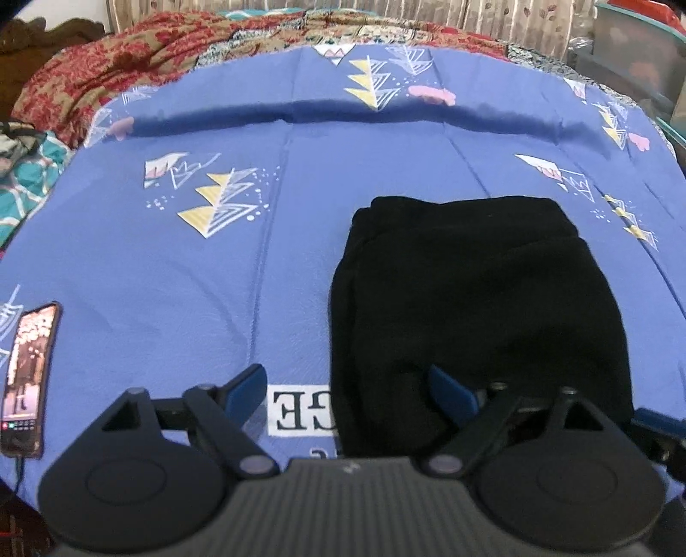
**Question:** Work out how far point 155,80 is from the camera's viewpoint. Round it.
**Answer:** 53 cm

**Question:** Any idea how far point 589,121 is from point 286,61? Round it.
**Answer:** 65 cm

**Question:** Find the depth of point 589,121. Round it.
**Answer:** 48 cm

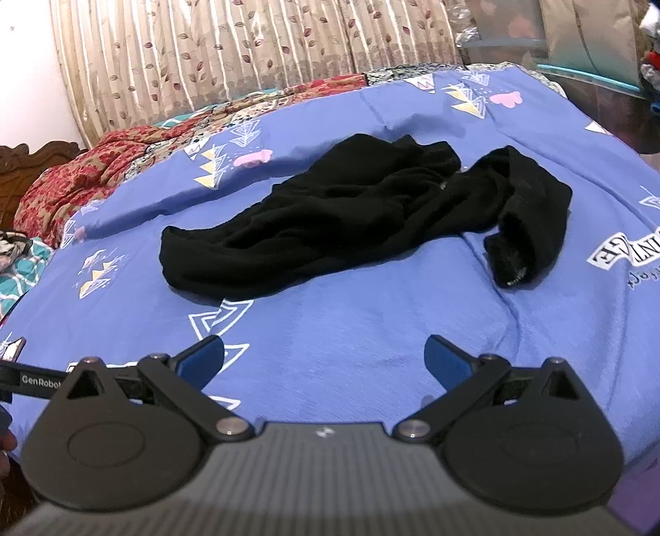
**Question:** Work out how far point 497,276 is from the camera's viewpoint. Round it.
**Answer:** 22 cm

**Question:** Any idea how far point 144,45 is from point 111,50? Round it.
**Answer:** 21 cm

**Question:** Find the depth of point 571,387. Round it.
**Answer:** 6 cm

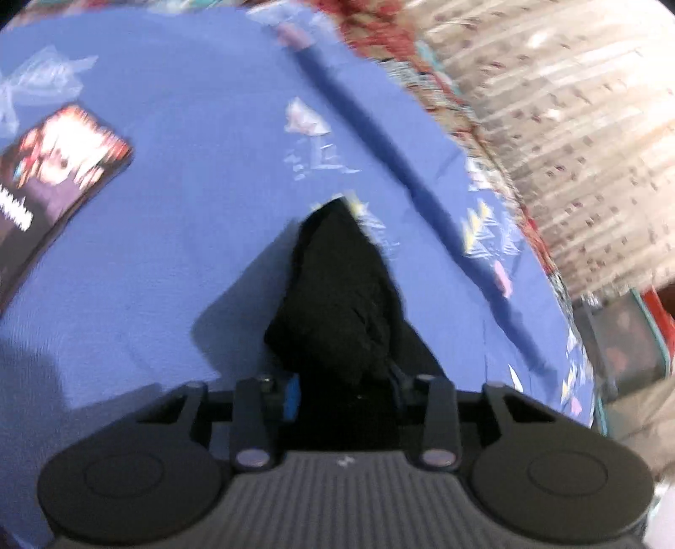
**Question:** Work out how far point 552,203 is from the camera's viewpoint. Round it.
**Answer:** 115 cm

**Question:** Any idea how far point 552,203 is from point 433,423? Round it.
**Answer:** 147 cm

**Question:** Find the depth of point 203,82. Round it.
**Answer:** 23 cm

